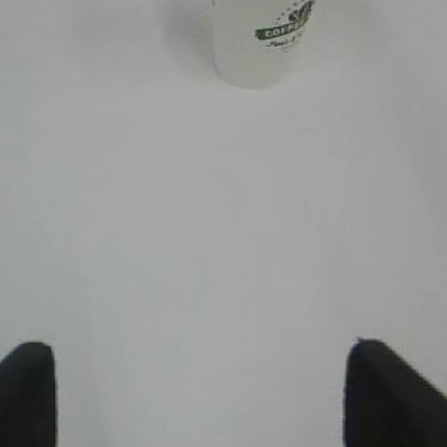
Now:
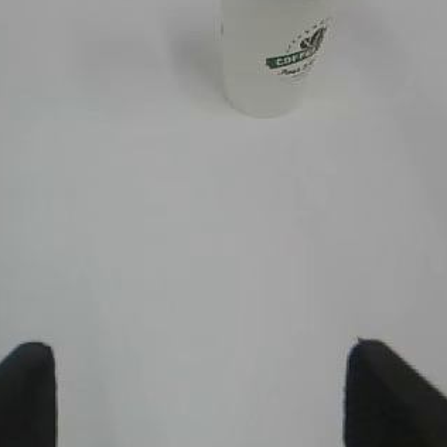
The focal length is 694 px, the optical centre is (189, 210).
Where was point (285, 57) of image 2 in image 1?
[273, 29]
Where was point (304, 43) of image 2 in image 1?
[293, 15]
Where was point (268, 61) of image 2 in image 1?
[257, 33]
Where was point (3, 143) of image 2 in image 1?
out of view
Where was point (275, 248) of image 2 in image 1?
[263, 214]
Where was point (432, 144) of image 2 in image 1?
[415, 115]
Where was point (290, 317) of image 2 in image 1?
[278, 280]
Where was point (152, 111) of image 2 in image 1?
[144, 82]
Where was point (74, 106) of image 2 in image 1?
[67, 77]
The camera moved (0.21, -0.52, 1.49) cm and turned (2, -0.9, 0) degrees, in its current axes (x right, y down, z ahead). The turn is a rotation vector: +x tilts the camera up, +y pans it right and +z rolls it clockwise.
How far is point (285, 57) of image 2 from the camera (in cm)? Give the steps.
In image 1: (273, 29)
Lens distortion: small
Without the rotation = (273, 29) rotated by (-2, 0.9, 0) degrees = (283, 54)
Shift in y = 54 - 57 = -3 px, too small to triangulate
Estimated depth: about 43.8 cm
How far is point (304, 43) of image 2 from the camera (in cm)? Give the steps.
In image 1: (293, 15)
Lens distortion: small
Without the rotation = (293, 15) rotated by (-2, 0.9, 0) degrees = (303, 40)
Shift in y = 40 - 43 = -3 px, too small to triangulate
Estimated depth: about 42.8 cm
